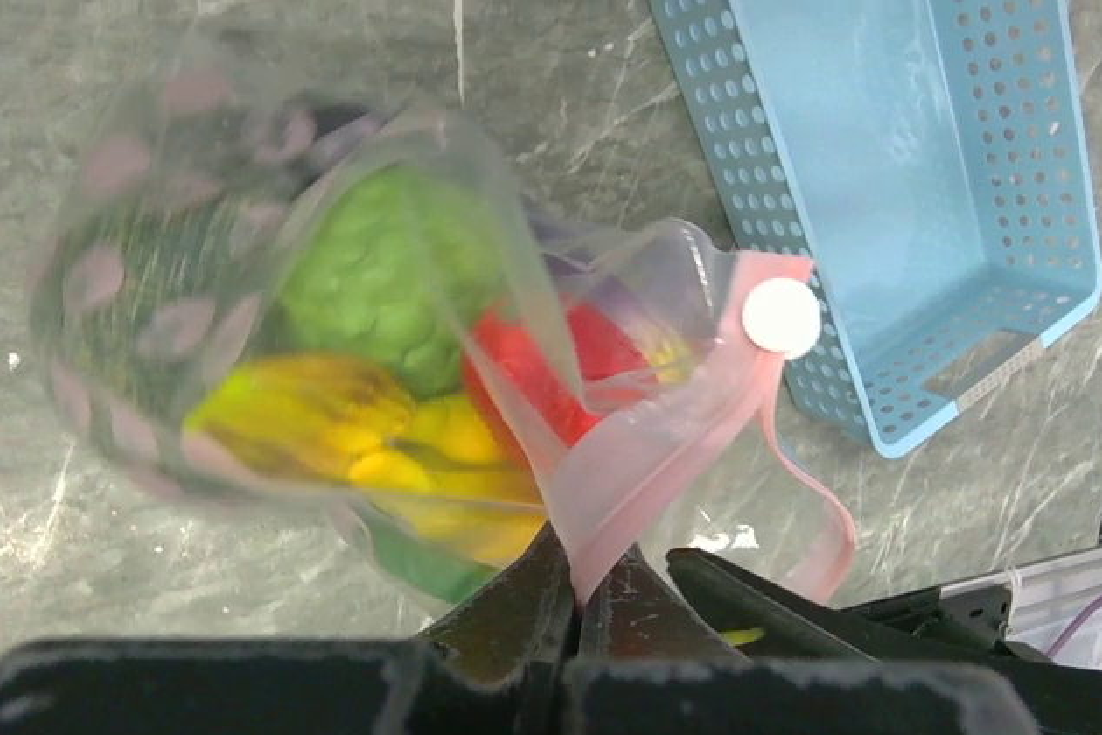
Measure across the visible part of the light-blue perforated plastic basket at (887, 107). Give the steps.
Actual size ≈ 21.9 cm
Edge pixels: (738, 241), (1080, 116)
Size in pixels = sqrt((1080 - 738)^2 + (241 - 116)^2) = 364 px
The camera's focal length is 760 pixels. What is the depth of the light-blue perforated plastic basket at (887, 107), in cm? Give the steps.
Depth = focal length * actual size / size in pixels = 760 * 21.9 / 364 = 45.7 cm
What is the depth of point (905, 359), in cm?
50.3
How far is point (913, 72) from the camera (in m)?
0.482
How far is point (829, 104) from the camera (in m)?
0.460
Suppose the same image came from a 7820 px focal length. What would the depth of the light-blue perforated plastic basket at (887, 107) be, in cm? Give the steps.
Depth = focal length * actual size / size in pixels = 7820 * 21.9 / 364 = 470.5 cm
